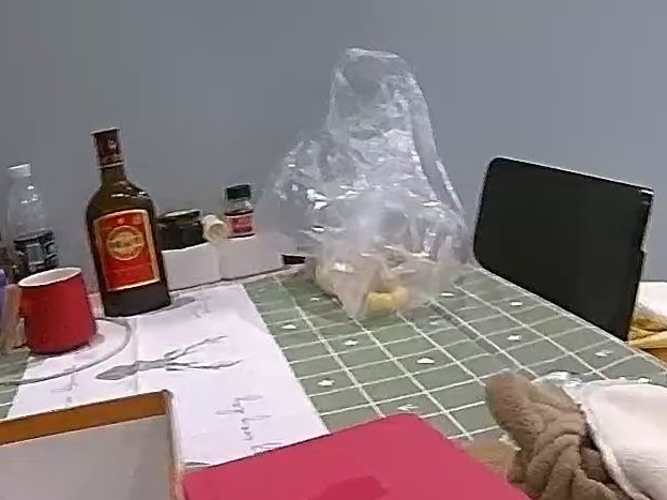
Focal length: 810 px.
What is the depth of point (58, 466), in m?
0.463
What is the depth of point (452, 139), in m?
1.298
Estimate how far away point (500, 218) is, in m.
1.106
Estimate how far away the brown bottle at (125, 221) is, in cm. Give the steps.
True size ≈ 9.3 cm
Edges: (86, 228), (155, 216)
Size in pixels = √((155 - 86)² + (228 - 216)²) = 70 px
Depth = focal length · true size / size in pixels = 810 · 9.3 / 70 = 107.6 cm
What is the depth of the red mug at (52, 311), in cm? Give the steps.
True size ≈ 8.6 cm
Edges: (22, 319), (90, 302)
Size in pixels = √((90 - 22)² + (319 - 302)²) = 70 px
Depth = focal length · true size / size in pixels = 810 · 8.6 / 70 = 99.5 cm
